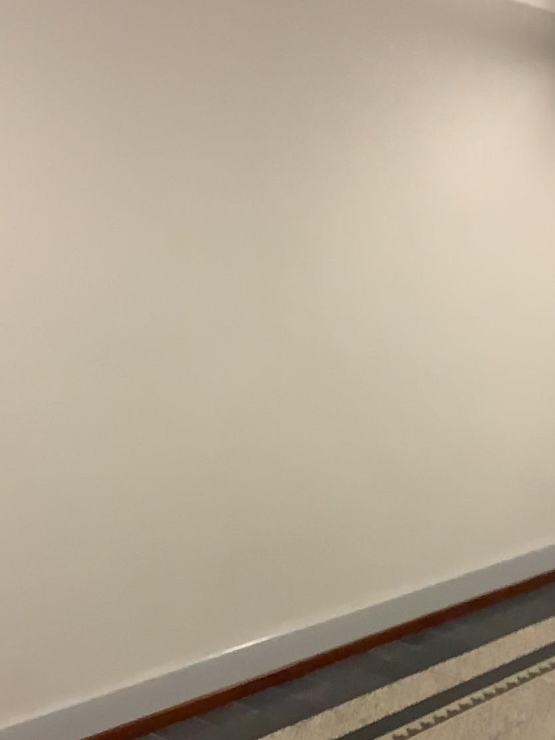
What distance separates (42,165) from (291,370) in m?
1.37

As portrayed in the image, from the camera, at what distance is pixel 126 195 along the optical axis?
3802 millimetres

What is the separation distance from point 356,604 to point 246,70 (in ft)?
7.57

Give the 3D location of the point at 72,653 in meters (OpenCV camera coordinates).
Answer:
(-0.72, 1.00, 3.66)

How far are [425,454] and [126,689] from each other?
1.87 metres

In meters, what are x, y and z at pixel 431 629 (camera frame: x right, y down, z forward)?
(0.72, 1.22, 4.93)

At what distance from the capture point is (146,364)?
12.7ft

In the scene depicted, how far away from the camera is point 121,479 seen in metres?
3.80

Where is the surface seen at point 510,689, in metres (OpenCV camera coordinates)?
(0.93, 1.27, 4.15)

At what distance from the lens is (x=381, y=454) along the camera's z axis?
477 centimetres

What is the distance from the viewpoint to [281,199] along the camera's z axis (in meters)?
4.34

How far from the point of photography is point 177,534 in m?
3.99

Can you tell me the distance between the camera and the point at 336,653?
4.63 metres

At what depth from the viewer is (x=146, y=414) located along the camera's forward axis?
387 centimetres

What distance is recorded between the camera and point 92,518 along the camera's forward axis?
12.1 ft
